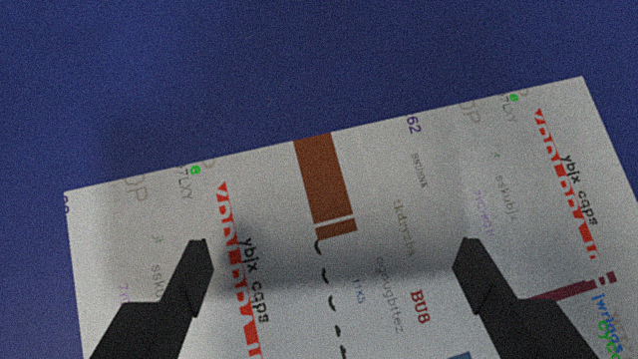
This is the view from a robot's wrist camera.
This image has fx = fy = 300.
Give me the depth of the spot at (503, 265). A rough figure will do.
Approximately 16 centimetres.

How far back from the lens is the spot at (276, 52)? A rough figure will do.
It's about 17 centimetres away.

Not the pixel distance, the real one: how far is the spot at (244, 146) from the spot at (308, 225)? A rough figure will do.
About 5 centimetres apart.

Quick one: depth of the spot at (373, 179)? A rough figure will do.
16 centimetres.

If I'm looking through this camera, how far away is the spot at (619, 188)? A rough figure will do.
About 17 centimetres.

